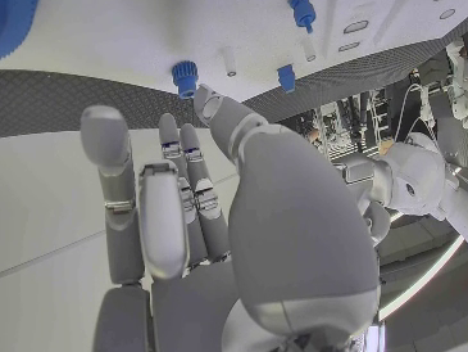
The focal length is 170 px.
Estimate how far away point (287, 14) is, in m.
0.11
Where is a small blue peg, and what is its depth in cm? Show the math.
Pixel: (185, 77)
Edges: (173, 79), (198, 79)
Size in pixels = 198 − 173 = 25 px
True size ≈ 2.1 cm
Depth = focal length × true size ÷ size in pixels = 170 × 2.1 ÷ 25 = 14.3 cm
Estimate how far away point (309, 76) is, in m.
0.27
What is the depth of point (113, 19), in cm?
6.8
